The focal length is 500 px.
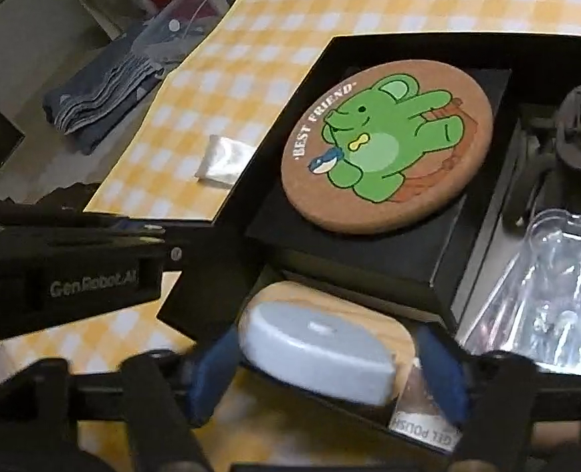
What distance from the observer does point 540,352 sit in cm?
16.3

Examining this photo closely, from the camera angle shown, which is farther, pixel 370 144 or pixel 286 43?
pixel 286 43

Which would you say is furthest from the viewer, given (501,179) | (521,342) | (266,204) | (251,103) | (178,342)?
(251,103)

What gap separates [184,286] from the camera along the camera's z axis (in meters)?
0.210

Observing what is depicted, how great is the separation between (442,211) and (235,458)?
0.150m

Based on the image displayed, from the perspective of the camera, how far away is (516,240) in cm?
19.6

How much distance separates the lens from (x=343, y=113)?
22.9cm

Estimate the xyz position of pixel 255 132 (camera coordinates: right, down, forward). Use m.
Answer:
(-0.025, -0.074, 0.349)

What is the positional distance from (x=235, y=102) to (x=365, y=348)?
28.8 cm

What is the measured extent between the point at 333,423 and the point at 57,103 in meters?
1.184

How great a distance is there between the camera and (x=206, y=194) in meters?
0.342

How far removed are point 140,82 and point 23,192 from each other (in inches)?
18.52

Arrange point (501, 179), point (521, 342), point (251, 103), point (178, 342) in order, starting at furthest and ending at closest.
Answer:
point (251, 103)
point (178, 342)
point (501, 179)
point (521, 342)

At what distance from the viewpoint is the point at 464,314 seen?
0.196 meters

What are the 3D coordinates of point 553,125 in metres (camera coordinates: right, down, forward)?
(0.113, -0.047, 0.189)

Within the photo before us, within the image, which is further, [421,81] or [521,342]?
[421,81]

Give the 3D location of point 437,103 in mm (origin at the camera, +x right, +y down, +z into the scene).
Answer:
(64, -58, 204)

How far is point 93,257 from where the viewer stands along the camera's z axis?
0.122m

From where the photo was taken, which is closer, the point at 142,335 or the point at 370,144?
the point at 370,144

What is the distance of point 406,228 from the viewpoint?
18.8 centimetres

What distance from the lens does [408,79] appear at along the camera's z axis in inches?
8.67

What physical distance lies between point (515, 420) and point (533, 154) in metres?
0.160

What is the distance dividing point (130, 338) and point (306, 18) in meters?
0.289
